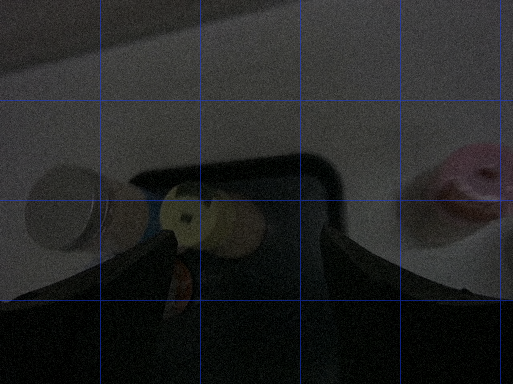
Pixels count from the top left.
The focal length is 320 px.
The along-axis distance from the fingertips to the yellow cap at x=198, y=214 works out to 5.2 cm.
